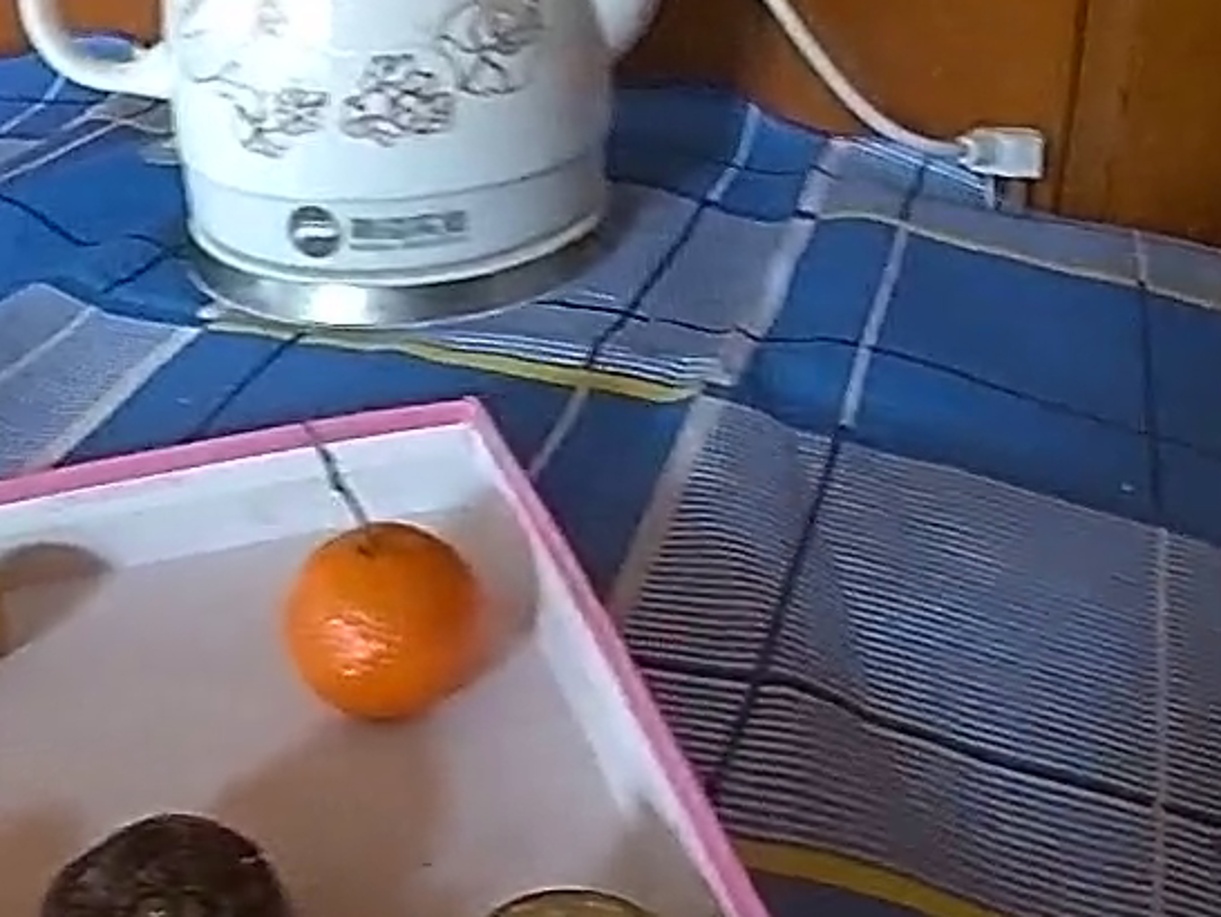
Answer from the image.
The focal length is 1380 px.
Would nudging the camera leftward bring the white kettle closer to the middle of the view?
A: no
B: yes
-> B
Which side of centre would the white kettle appear on in a copy of this photo wrongly mirrored left-to-right once, right or left?
A: right
B: left
-> A
If this photo were cut into a left photo and a right photo, which one, right or left, would the orange at (383, 618) mostly be missing from?
A: right
B: left
-> A
Seen through the front of a slide of this image, which side holds the orange at (383, 618), right or left?
A: left
B: right
-> A
